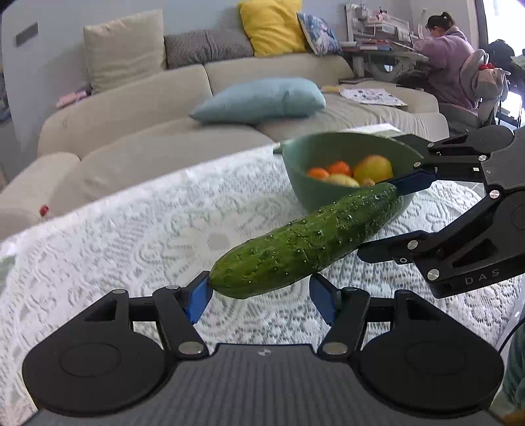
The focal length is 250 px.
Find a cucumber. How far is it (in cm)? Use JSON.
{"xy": [272, 261], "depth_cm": 13.4}
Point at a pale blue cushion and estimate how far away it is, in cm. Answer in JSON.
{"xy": [254, 102], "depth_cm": 72.1}
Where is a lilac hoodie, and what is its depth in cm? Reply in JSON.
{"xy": [442, 82], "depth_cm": 105.9}
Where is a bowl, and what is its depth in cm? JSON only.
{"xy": [320, 150], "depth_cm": 37.6}
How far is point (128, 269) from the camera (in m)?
0.280
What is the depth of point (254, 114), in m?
0.747
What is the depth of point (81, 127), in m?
0.891
